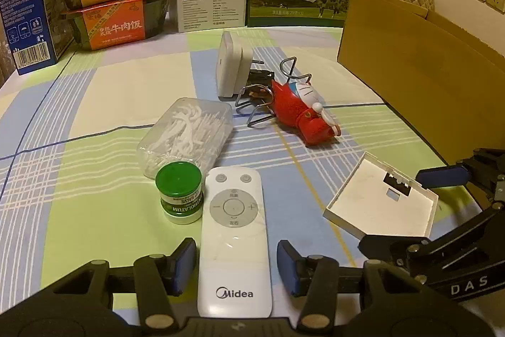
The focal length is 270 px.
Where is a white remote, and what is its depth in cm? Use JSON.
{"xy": [235, 287], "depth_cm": 13.8}
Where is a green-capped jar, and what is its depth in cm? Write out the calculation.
Location: (179, 180)
Endpoints: (177, 161), (181, 223)
Apparent size = sqrt((181 - 177)^2 + (223 - 161)^2) = 62 px
Real size: about 4.3 cm
Depth = focal length * real size / apparent size = 270 * 4.3 / 62 = 18.7 cm
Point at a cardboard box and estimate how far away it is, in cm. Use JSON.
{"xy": [453, 88], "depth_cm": 19.9}
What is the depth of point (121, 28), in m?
0.37
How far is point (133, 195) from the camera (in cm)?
19.8
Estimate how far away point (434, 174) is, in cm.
19.5
